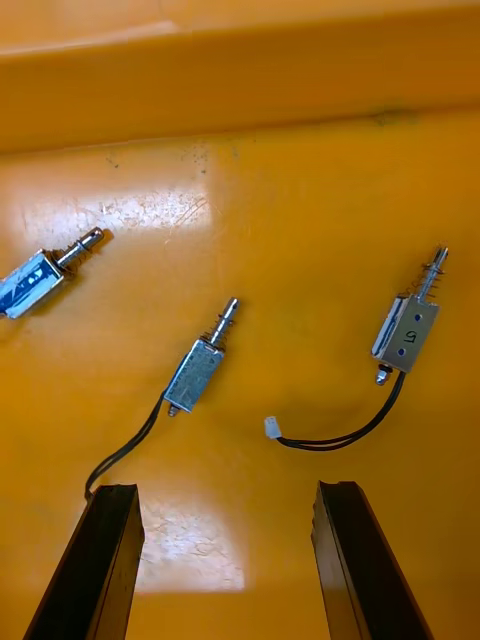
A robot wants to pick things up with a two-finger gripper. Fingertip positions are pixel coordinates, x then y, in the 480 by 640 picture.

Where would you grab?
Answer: [[156, 352], [228, 396]]

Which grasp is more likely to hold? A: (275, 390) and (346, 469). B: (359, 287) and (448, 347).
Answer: B

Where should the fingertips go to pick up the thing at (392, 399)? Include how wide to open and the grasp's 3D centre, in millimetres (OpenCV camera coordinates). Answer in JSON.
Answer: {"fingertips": [[342, 328], [417, 407]], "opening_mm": 49, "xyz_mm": [65, 25, 171]}

